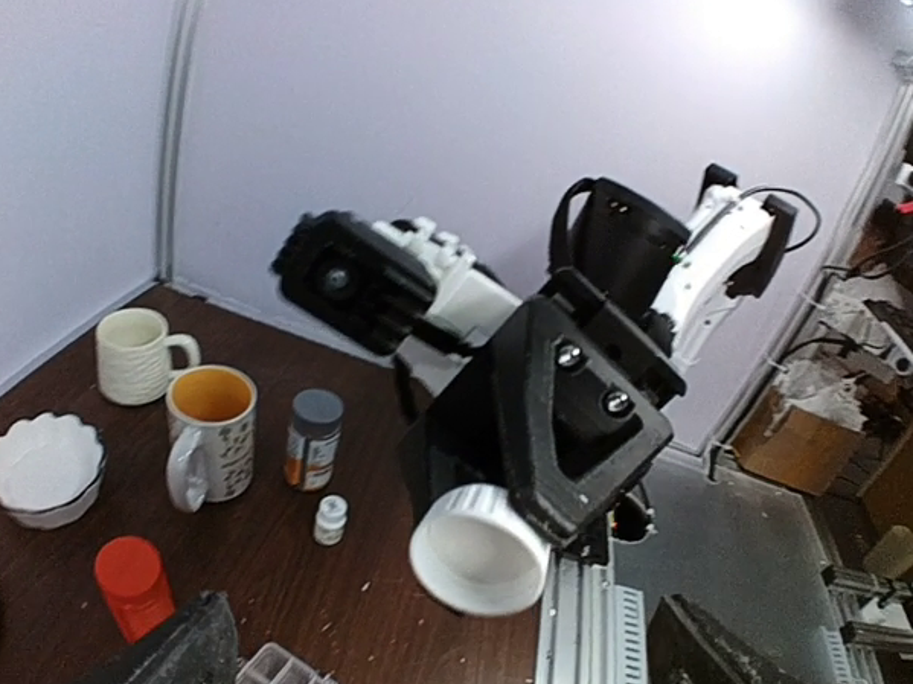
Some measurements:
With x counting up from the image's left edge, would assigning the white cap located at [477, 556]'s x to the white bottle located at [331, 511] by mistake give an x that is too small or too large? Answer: too large
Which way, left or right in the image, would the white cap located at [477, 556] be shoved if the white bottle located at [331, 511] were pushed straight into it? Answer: right
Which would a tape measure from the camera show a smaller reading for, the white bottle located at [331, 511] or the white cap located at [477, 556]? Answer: the white cap
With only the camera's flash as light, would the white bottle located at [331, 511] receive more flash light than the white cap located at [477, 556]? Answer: no
